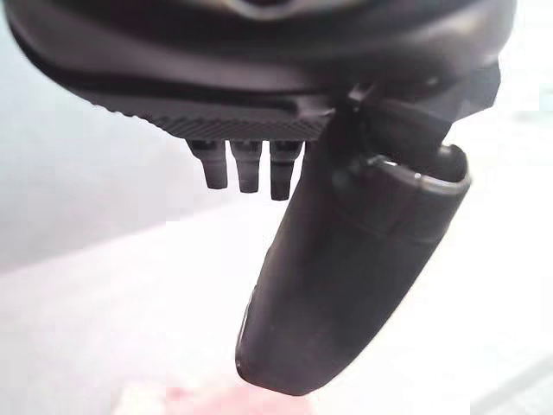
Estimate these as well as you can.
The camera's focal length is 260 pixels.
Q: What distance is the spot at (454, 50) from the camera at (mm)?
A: 36
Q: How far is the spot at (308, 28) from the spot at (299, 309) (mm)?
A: 61
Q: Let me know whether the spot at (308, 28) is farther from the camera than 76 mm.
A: nope
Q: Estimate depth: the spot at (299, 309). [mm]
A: 69
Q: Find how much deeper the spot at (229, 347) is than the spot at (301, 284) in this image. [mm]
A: 540
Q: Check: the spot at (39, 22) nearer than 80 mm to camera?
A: yep
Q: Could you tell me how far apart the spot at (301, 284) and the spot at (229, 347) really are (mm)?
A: 623
